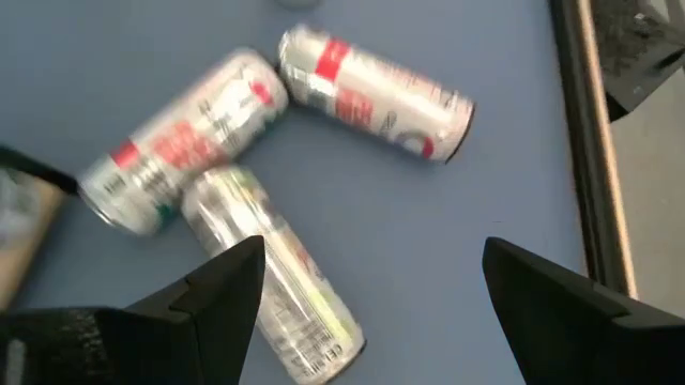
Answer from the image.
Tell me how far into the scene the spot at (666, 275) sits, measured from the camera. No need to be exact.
about 113 centimeters

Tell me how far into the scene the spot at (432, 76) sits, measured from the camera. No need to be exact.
about 33 centimeters

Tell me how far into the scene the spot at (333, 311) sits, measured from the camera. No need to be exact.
about 22 centimeters

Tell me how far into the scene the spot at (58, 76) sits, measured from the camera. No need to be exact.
about 28 centimeters

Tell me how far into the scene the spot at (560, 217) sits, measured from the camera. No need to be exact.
about 31 centimeters

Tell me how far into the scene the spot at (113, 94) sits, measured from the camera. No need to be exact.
about 29 centimeters

